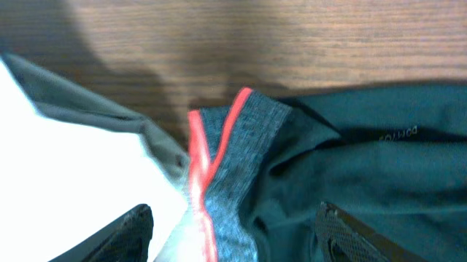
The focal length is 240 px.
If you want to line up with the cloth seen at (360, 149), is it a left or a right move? Right.
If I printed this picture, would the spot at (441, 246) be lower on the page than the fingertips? Yes.
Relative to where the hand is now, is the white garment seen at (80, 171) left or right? Left.
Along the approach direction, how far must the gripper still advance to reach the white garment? 27 mm.
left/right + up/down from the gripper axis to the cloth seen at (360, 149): 103 mm to the right / 26 mm down.
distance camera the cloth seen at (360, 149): 193 mm.
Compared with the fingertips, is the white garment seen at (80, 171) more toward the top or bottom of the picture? Top.
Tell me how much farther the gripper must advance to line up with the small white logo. 119 mm.
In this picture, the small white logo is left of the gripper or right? Right.
